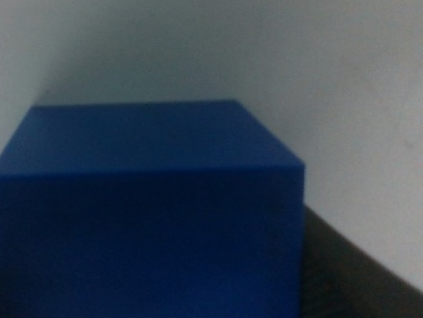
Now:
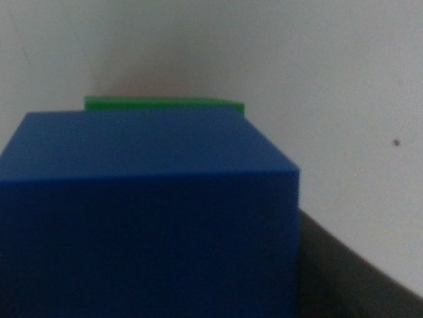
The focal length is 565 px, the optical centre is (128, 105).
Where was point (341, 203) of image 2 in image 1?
out of view
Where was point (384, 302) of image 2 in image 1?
on the gripper
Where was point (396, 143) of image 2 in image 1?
out of view
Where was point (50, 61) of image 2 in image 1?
out of view
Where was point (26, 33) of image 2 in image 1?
out of view
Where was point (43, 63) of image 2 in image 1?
out of view
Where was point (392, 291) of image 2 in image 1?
on the gripper
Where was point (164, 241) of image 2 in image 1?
moved
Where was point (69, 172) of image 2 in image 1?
on the gripper
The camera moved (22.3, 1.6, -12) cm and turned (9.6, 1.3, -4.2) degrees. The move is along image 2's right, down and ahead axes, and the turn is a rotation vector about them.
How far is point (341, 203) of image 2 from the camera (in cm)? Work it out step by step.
In image 1: out of view, so can't triangulate
Estimated depth ≈ 27.7 cm
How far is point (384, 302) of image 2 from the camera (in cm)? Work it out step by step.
In image 1: it moves with the camera, so can't triangulate
Estimated depth ≈ 7.8 cm
